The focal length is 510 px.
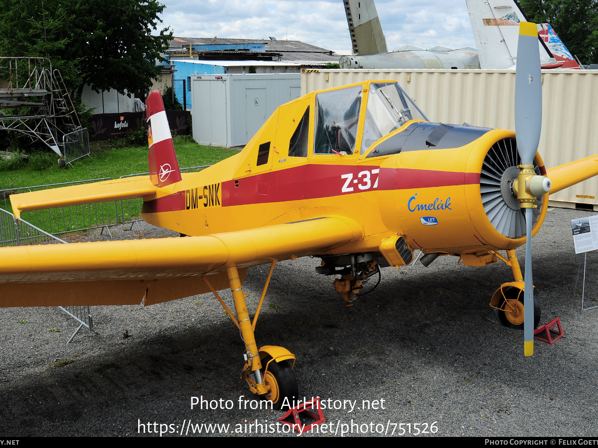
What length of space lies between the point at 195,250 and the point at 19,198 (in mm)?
4393

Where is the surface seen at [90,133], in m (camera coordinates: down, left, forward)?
(-4.44, 10.18, 24.73)

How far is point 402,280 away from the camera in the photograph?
27.9 ft

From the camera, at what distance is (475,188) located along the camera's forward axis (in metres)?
4.57

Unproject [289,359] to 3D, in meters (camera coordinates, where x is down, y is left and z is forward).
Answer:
(1.33, 0.10, 4.99)

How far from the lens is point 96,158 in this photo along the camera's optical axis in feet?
70.7

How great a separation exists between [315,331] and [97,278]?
307 cm

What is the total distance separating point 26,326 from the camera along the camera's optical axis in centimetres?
685

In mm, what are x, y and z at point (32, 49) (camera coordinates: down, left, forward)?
(-7578, 11533, 21874)

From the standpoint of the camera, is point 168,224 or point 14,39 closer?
point 168,224

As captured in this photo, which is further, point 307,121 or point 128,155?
point 128,155

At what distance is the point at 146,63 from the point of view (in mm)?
27496

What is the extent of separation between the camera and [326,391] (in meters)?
5.17

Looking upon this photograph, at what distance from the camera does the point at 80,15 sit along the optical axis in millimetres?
25141

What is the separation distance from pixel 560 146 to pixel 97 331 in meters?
10.1

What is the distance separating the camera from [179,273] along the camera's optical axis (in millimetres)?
4894

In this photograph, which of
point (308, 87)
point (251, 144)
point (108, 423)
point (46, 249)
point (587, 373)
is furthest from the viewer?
point (308, 87)

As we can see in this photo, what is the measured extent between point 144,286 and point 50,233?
7038mm

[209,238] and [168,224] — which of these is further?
[168,224]

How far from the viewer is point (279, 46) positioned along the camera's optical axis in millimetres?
61995

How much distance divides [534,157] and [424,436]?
2779 mm

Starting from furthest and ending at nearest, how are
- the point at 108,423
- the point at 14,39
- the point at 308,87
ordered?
1. the point at 14,39
2. the point at 308,87
3. the point at 108,423

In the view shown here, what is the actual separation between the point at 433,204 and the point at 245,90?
20.7 metres
